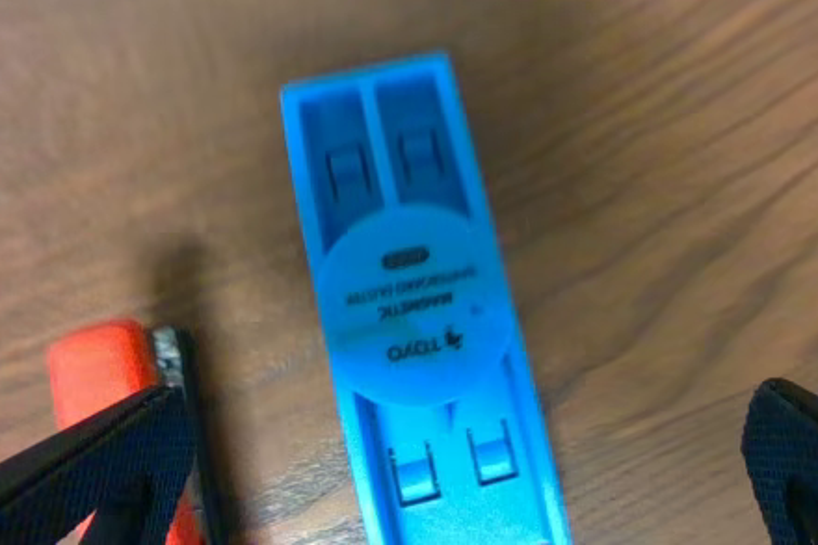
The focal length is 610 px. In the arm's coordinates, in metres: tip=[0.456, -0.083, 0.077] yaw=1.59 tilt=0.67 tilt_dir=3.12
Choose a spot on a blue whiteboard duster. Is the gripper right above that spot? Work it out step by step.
Blue whiteboard duster: pixel (435, 393)
Going straight down, the gripper lands at: (452, 399)
Error right in the image ≈ -0.004 m
Error up in the image ≈ 0.001 m
Image right, in the arm's axes = (cos(yaw), sin(yaw)) = (cos(1.59), sin(1.59)) = (-0.019, 1.000)
Image up, in the arm's axes = (-sin(yaw), cos(yaw)) = (-1.000, -0.019)
Move = error right × image right + error up × image up = -0.004 × (-0.019, 1.000) + 0.001 × (-1.000, -0.019) = (-0.001, -0.004) m
Goal = tip + move = (0.456, -0.083) + (-0.001, -0.004) = (0.455, -0.087) m
Length of the move = √((-0.001)² + (-0.004)²) = 0.004 m
Lined up (within 0.02 m)? 0.004 < 0.02, so yes
